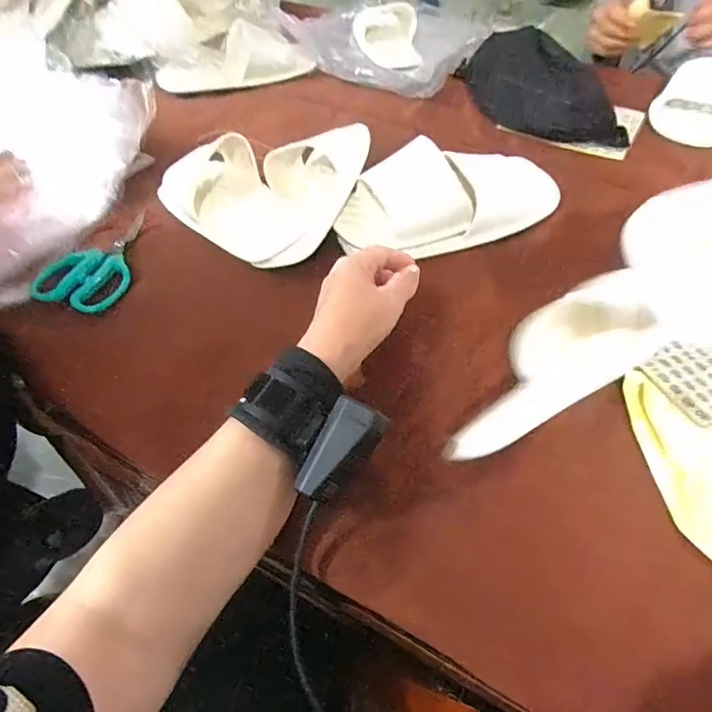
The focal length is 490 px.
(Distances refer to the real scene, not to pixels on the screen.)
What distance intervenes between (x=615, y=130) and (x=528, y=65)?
168 millimetres

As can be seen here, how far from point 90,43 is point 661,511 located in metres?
0.989

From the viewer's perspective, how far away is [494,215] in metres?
0.540

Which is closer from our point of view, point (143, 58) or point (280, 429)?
point (280, 429)

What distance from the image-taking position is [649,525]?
13.50 inches

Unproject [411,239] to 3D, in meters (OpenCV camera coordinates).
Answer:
(0.053, -0.110, 0.504)

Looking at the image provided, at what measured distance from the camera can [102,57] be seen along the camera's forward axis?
78.7 cm

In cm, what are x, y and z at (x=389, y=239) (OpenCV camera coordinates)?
(3.0, -10.8, 49.2)

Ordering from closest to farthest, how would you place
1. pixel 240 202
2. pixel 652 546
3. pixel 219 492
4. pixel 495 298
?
pixel 219 492
pixel 652 546
pixel 495 298
pixel 240 202

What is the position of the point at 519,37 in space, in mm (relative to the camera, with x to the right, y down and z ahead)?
(242, -471, 822)

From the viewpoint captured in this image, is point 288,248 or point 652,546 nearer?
point 652,546

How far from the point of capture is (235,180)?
22.60 inches

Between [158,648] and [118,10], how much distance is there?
3.015 feet

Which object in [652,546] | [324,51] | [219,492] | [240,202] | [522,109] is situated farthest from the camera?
[324,51]

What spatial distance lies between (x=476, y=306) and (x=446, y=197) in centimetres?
12.6

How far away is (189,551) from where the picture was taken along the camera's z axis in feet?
0.875

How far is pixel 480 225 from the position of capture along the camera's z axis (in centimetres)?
53.7

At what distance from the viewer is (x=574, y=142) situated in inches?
28.57

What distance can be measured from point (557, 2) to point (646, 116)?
105.0cm

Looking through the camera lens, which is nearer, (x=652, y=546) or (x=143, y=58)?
(x=652, y=546)

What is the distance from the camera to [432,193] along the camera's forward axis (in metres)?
0.528

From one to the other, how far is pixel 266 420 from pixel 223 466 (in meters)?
0.040

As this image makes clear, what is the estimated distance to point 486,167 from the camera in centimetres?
56.3
